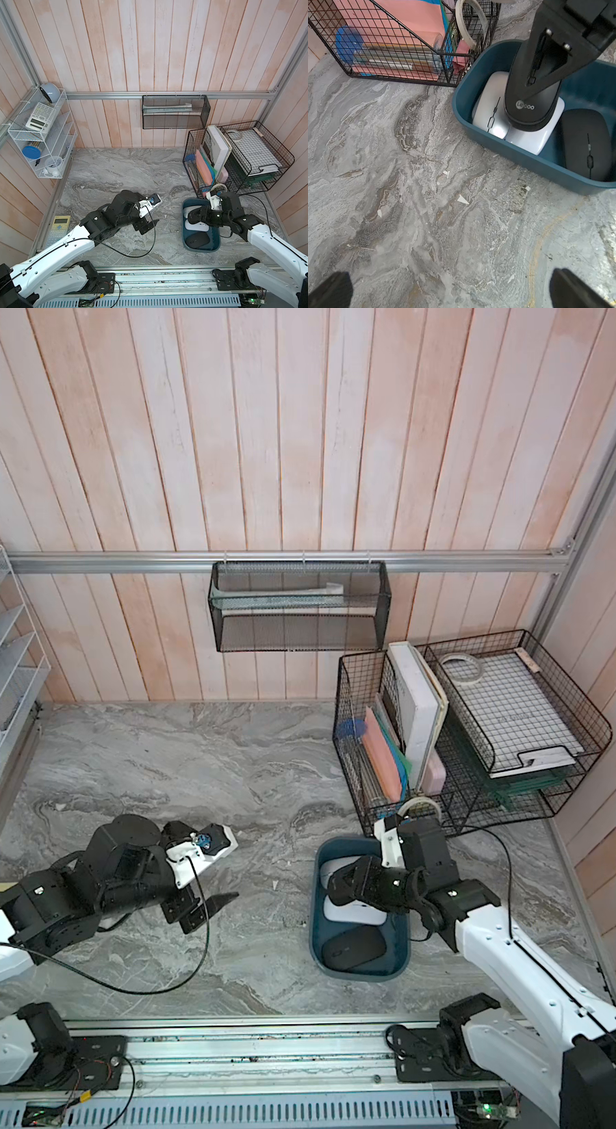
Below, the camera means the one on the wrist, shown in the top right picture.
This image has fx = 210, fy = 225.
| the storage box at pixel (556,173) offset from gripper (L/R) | right: 13cm |
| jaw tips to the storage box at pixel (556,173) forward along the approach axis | 15cm |
